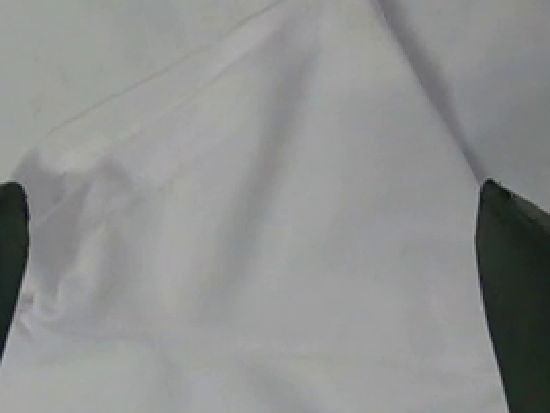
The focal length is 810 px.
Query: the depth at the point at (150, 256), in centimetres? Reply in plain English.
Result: The depth of the point at (150, 256) is 29.6 centimetres.
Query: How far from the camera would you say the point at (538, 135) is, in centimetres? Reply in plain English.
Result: The distance between the camera and the point at (538, 135) comes out to 25.0 centimetres.
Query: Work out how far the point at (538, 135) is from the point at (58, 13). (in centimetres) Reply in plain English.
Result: Measured in 3D, the distance from the point at (538, 135) to the point at (58, 13) is 16.4 centimetres.
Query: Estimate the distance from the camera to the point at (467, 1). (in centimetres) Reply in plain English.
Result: From the lens, the point at (467, 1) is about 24.0 centimetres away.
